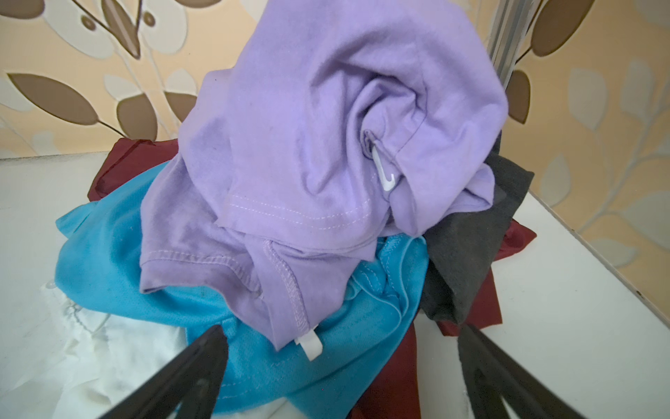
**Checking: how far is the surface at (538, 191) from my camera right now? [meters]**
The estimated depth of the surface at (538, 191) from the camera is 0.364 meters.

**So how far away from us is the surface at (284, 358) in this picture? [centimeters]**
The distance between the lens and the surface at (284, 358) is 14.0 centimeters.

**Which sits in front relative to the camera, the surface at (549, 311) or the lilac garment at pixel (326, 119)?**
Of the surface at (549, 311) and the lilac garment at pixel (326, 119), the one in front from the camera's view is the lilac garment at pixel (326, 119).

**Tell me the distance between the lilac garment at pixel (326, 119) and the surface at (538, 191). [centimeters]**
As the crow flies, the lilac garment at pixel (326, 119) to the surface at (538, 191) is 39.5 centimeters.

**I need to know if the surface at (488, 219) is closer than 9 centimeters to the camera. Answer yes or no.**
No

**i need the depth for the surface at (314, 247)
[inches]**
Relative to the camera, the surface at (314, 247) sits at a depth of 5.6 inches.

